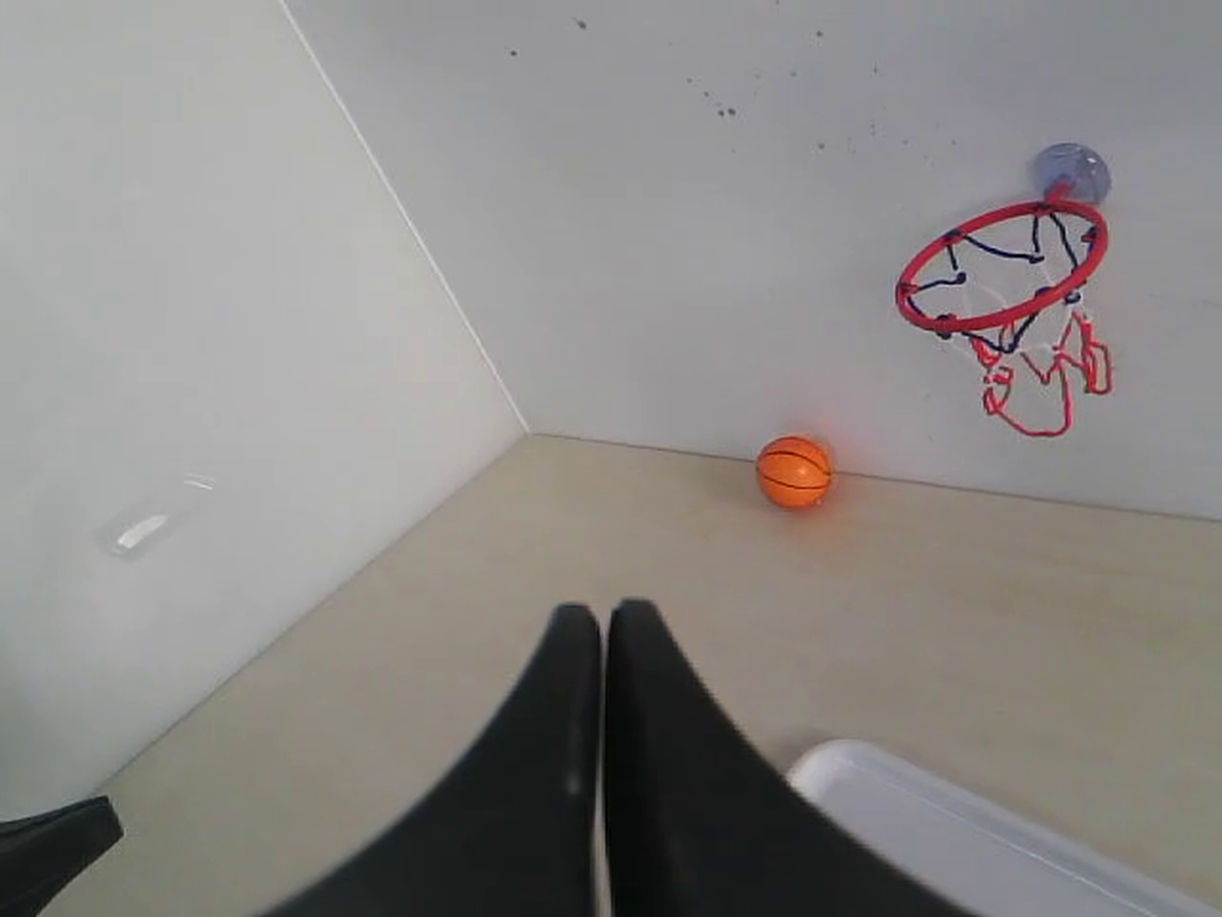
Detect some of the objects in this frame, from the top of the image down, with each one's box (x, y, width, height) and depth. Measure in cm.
1. red toy basketball hoop: [895, 145, 216, 292]; 57.0 cm
2. orange toy basketball: [756, 436, 76, 74]; 73.9 cm
3. white plastic tray: [789, 741, 433, 176]; 45.8 cm

